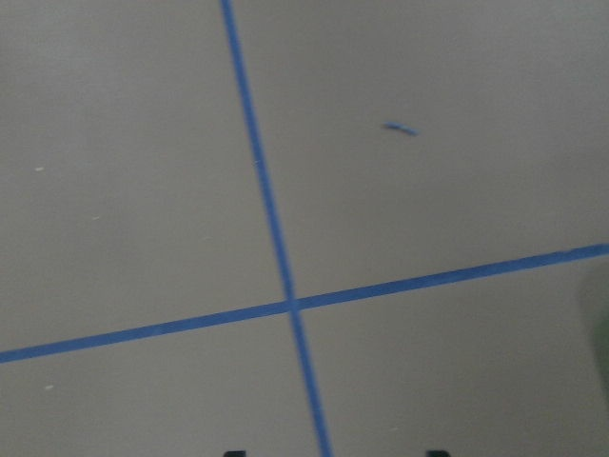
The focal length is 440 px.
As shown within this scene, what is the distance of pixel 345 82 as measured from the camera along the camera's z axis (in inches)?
15.72

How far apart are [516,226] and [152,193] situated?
1.063 ft

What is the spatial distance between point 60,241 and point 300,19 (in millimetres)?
304

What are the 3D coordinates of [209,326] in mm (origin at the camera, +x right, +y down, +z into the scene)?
(-85, 85, 395)

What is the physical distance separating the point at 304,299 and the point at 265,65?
0.217m

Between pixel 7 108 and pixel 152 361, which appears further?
pixel 7 108

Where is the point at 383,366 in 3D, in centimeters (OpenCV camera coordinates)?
(6.7, 11.6, 37.8)

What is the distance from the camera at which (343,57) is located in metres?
0.401

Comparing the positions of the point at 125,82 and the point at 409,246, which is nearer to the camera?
the point at 409,246

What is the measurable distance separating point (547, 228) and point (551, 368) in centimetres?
11.7

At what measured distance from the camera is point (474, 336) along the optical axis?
0.373 m

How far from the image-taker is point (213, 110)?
1.341 feet

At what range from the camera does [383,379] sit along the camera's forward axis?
0.378 m

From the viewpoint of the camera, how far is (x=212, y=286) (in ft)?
1.302

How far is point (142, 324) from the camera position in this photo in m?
0.400

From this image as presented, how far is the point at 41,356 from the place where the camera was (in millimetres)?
407

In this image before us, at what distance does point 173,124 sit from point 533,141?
32.2 cm

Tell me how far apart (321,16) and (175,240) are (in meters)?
0.245

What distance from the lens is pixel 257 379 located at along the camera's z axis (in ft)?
1.270

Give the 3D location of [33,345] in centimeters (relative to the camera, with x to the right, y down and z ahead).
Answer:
(-25.1, 10.7, 40.9)

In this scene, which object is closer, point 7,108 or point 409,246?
point 409,246
